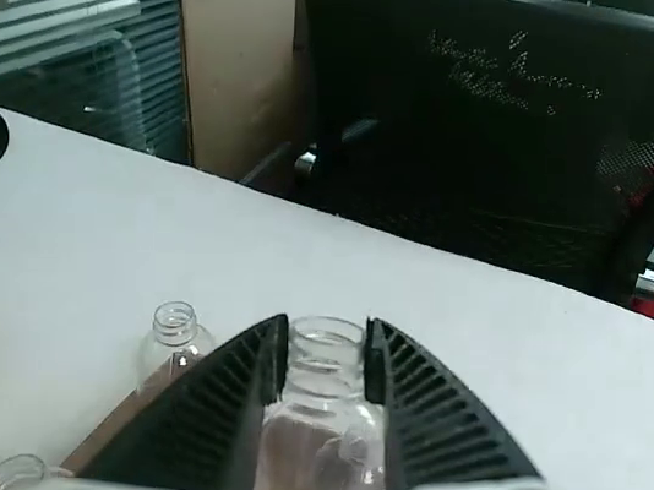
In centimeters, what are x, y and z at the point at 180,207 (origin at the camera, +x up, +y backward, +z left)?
(3.6, -54.1, 14.2)

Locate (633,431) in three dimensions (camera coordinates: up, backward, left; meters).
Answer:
(-0.136, -0.396, -0.224)

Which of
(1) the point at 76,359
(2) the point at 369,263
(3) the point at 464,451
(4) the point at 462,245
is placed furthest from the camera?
(4) the point at 462,245

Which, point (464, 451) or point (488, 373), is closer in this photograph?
point (464, 451)

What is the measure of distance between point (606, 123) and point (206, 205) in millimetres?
440

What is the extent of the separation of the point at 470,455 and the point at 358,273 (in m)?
0.408

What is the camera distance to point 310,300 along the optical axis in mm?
455

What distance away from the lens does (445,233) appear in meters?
0.784

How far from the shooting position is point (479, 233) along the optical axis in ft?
2.514

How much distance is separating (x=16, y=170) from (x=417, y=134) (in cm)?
45.1

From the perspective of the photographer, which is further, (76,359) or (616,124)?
(616,124)

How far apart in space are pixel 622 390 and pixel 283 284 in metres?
0.283

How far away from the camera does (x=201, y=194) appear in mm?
564

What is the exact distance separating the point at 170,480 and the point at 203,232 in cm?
44.2

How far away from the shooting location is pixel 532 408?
1.321ft

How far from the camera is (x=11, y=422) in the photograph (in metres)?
0.326

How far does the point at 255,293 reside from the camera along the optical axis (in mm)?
450

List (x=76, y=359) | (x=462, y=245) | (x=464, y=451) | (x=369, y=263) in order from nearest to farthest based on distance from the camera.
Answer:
(x=464, y=451), (x=76, y=359), (x=369, y=263), (x=462, y=245)

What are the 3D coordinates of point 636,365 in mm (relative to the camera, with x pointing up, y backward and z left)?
(-100, -451, -256)

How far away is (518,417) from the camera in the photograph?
39.4cm

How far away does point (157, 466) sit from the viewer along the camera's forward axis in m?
0.086

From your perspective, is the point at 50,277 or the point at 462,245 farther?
the point at 462,245

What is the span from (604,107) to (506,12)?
0.148 metres
